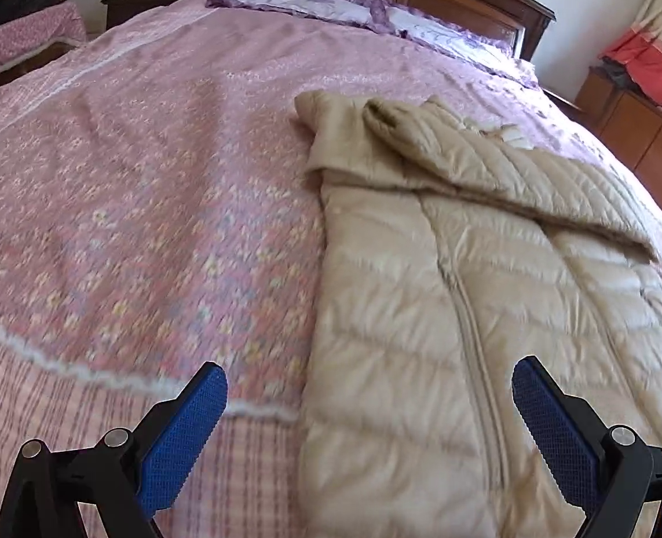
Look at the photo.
Of the pair the spot at [196, 365] and the spot at [605, 275], the one farther out is the spot at [605, 275].
The estimated distance from the spot at [147, 11] to the spot at [246, 25] is 438 mm.
In camera coordinates, the spot at [602, 443] has a depth of 55 mm.
In this image, the depth of the spot at [147, 11] is roughly 829 mm.
The camera's distance to the spot at [417, 65] comes out to 803 mm.
The camera is separated from the spot at [333, 341] by 155 mm.
The distance from the camera to the spot at [246, 25] is 789 mm.
